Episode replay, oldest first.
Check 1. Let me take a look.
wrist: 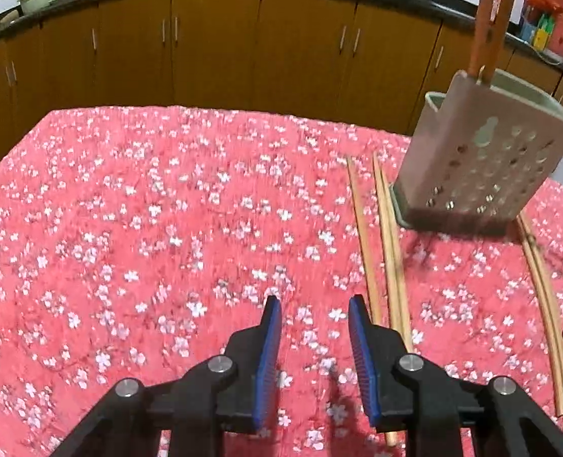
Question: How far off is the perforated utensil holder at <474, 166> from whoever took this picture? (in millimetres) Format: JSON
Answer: {"answer_mm": 206}

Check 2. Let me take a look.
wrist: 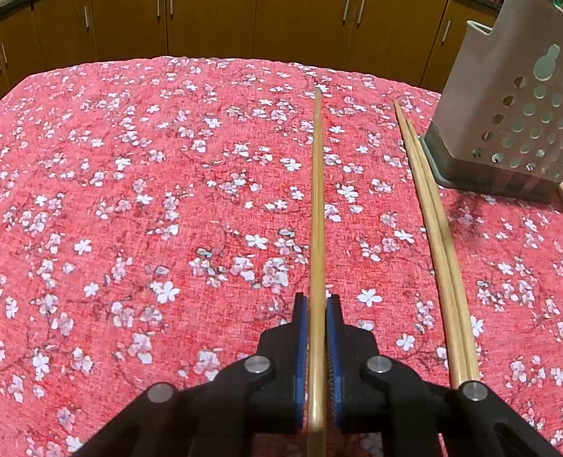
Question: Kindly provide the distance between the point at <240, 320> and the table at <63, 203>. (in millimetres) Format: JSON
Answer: {"answer_mm": 134}

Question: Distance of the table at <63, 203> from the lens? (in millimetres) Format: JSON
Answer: {"answer_mm": 159}

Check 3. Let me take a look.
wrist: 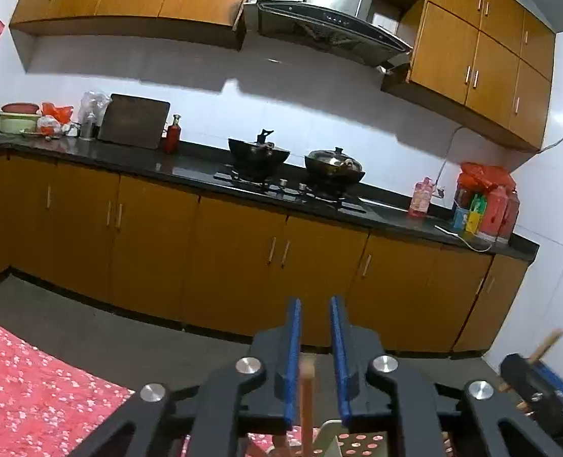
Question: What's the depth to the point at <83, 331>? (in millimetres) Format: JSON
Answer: {"answer_mm": 1220}

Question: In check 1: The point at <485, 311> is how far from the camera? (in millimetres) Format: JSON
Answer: {"answer_mm": 205}

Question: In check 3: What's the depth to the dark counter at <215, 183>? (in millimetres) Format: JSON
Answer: {"answer_mm": 1311}

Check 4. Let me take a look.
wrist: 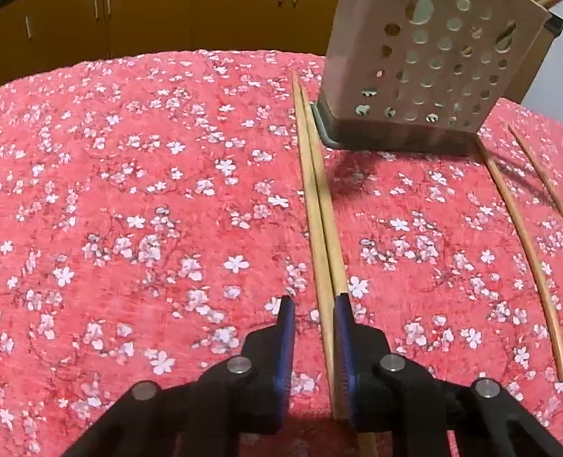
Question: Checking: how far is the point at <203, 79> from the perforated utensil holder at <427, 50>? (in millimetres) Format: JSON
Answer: {"answer_mm": 189}

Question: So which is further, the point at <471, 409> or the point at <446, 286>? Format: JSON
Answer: {"answer": "point at <446, 286>"}

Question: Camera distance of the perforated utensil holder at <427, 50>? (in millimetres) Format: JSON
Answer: {"answer_mm": 147}

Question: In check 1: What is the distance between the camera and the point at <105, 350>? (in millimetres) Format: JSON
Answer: {"answer_mm": 168}

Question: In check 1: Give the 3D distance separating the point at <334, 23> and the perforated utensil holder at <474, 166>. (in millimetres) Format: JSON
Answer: {"answer_mm": 1180}

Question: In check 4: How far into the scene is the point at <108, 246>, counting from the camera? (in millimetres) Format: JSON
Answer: {"answer_mm": 145}

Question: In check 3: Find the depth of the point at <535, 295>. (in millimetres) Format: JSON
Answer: {"answer_mm": 1423}

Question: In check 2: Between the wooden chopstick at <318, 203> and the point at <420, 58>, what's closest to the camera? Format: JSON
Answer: {"answer": "wooden chopstick at <318, 203>"}

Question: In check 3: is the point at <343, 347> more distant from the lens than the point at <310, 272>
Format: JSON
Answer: {"answer": false}

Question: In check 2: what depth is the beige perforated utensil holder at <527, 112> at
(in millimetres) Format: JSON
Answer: {"answer_mm": 138}

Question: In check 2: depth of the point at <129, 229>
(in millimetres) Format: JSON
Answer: {"answer_mm": 152}

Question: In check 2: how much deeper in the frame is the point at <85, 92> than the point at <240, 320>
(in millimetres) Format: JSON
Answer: {"answer_mm": 119}

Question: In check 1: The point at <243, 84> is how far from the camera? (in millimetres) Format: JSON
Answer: {"answer_mm": 1312}

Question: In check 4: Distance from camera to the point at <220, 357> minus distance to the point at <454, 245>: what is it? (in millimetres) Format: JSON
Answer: {"answer_mm": -45}

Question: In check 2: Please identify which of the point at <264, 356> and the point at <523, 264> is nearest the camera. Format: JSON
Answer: {"answer": "point at <264, 356>"}

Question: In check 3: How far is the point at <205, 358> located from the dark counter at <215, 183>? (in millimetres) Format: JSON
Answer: {"answer_mm": 802}

